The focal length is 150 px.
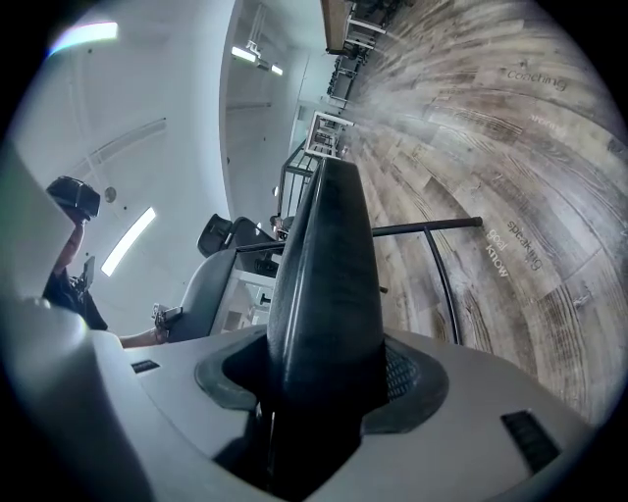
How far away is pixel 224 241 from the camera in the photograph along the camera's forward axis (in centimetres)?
103.9

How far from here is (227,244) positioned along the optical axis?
1033 millimetres

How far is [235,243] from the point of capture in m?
1.109

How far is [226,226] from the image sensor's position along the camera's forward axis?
1092 millimetres

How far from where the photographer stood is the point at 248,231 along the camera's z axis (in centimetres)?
126.1

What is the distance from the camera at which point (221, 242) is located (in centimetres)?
102.4
